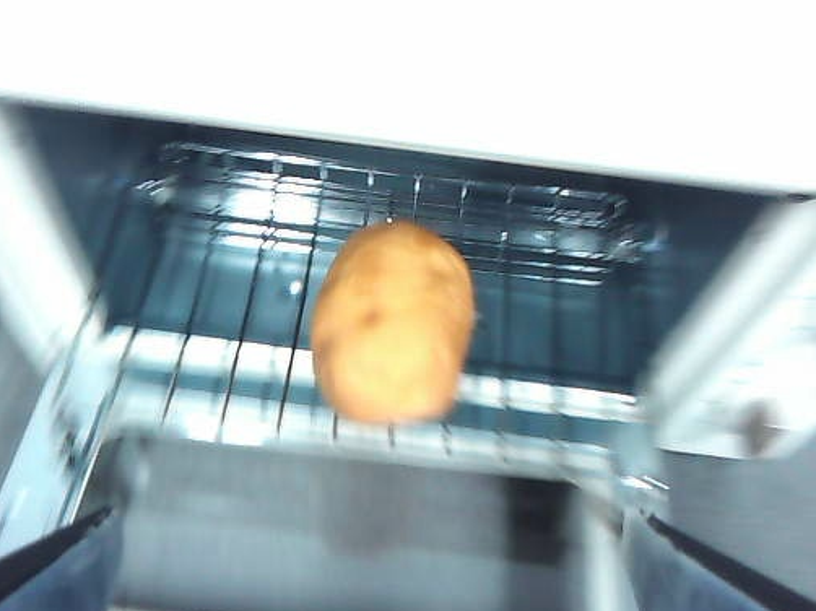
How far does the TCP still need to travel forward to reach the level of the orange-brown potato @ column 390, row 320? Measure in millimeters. 134
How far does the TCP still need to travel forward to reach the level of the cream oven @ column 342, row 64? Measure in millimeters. 124
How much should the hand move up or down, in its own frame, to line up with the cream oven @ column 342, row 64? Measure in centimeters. up: 8.2
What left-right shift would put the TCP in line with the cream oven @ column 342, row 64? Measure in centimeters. left: 1.3
